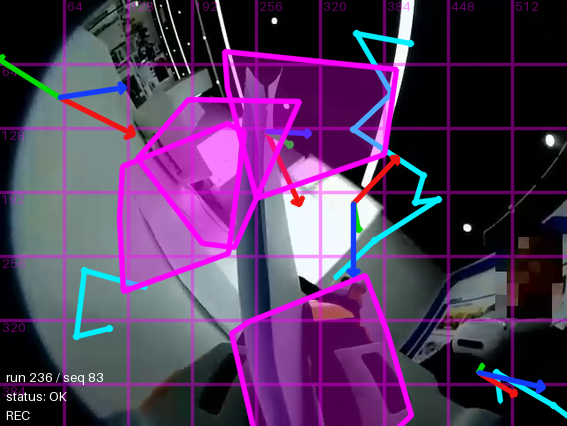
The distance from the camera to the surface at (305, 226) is 2.8 m.
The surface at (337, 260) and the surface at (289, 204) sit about 1.1 m from each other.
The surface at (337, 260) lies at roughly 2.5 m from the camera.
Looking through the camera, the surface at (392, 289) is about 2.2 m away.
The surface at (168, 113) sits 0.4 m from the camera.
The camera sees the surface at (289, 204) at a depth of 3.0 m.
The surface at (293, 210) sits 2.9 m from the camera.
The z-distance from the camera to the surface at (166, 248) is 0.2 m.
